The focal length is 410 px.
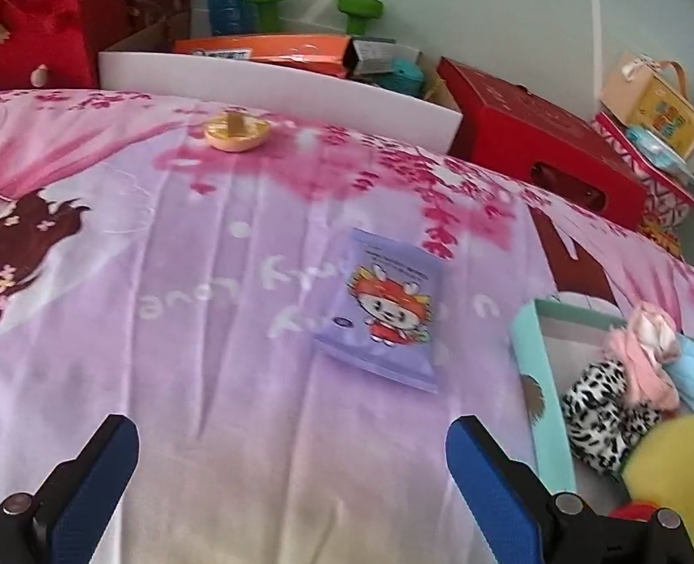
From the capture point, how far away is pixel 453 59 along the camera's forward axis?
25.11 inches

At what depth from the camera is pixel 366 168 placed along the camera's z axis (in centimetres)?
33.6

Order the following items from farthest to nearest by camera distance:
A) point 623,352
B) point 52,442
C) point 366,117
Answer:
1. point 366,117
2. point 623,352
3. point 52,442

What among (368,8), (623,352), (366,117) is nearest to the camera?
(623,352)

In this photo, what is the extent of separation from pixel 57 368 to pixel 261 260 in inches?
5.01

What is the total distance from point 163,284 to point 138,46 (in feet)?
1.438

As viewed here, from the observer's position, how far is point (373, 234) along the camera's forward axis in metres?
0.262

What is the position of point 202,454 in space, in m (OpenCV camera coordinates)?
(-0.057, 0.070, 0.145)

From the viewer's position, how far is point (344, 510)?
0.147 meters

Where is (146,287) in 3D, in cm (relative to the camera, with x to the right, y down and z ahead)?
(-10.3, 0.2, 19.2)

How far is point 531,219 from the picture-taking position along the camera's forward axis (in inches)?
14.23

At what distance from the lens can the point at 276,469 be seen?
0.151m

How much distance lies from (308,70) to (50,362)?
36.4cm

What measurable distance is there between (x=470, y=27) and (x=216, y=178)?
1.929ft

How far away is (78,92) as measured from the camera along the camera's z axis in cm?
33.4

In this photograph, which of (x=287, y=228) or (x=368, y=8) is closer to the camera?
(x=287, y=228)

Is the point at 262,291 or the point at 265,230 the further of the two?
the point at 265,230

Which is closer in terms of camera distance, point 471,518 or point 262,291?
point 471,518

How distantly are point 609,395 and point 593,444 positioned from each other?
0.026 meters

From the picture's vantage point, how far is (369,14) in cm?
54.1

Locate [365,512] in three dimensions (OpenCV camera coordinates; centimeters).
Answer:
(1.0, 9.4, 14.8)

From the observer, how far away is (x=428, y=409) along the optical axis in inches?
7.56

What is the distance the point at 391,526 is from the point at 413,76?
0.592 metres
